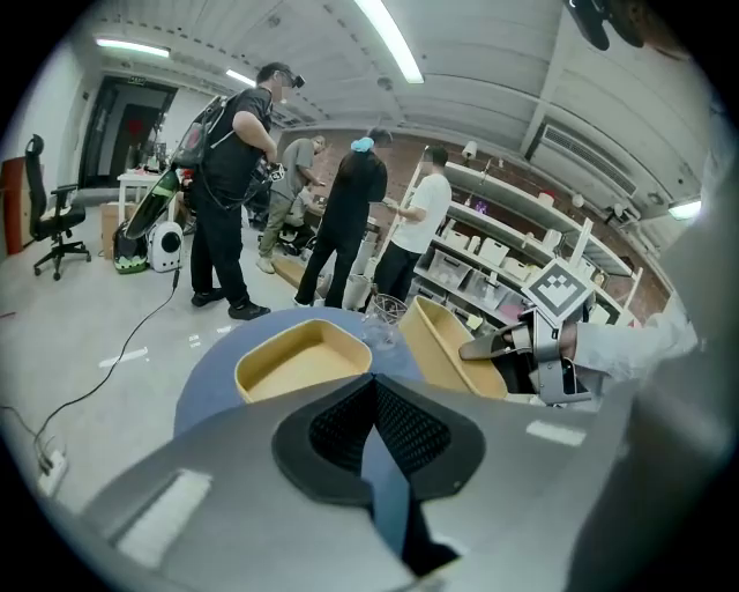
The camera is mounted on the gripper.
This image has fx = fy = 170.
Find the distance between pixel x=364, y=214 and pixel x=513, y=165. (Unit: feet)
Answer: 7.8 feet
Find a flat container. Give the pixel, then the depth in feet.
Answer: x=304, y=356, 0.8 feet
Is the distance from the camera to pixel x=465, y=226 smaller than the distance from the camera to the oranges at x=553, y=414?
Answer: not in this picture
